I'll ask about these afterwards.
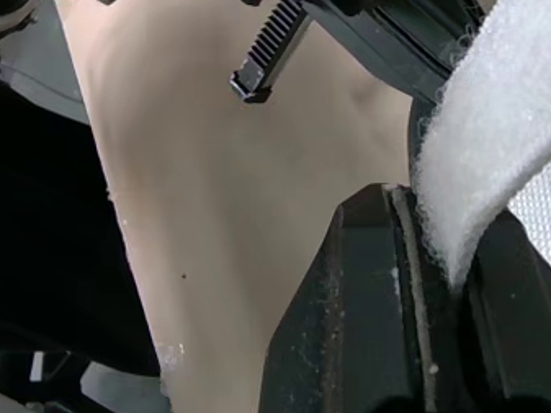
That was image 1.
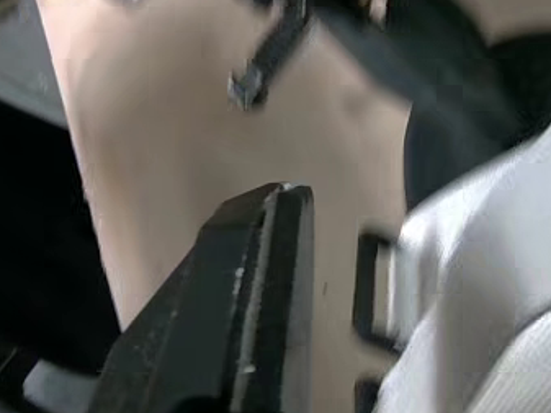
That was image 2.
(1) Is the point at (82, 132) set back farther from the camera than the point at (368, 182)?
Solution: yes
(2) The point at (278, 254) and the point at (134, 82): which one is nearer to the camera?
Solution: the point at (278, 254)
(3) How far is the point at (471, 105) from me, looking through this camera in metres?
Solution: 0.154 m
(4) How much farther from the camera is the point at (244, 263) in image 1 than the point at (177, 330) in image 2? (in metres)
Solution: 0.189 m
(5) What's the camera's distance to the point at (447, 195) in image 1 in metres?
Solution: 0.069 m
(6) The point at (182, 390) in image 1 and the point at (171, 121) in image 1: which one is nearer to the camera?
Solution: the point at (182, 390) in image 1
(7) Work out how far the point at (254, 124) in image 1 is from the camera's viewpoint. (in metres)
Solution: 0.267 m
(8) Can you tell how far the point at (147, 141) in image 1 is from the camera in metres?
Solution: 0.321 m
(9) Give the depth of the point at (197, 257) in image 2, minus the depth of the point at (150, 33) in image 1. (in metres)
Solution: -0.271 m
